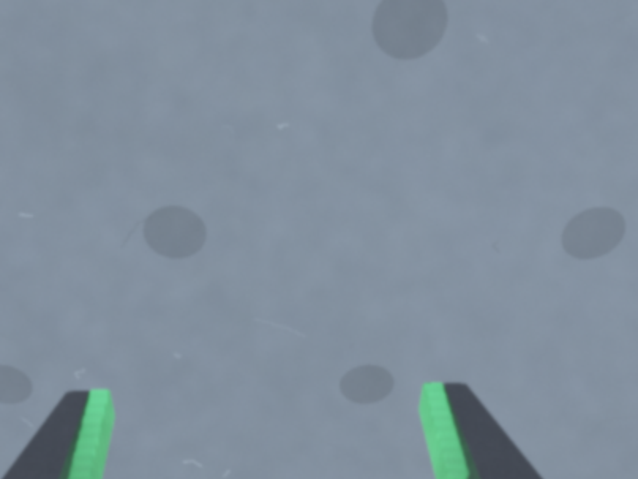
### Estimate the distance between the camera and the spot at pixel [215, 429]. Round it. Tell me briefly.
14 cm.

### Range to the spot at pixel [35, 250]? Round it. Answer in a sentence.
The spot at pixel [35, 250] sits about 11 cm away.

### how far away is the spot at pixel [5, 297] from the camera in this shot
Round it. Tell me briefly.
Approximately 12 cm.

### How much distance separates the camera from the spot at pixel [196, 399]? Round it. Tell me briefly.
Approximately 13 cm.

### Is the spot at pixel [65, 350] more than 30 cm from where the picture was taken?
No

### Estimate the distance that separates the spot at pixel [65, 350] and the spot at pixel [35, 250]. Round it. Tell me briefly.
About 2 cm.

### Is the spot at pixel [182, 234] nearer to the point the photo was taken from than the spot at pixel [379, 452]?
Yes

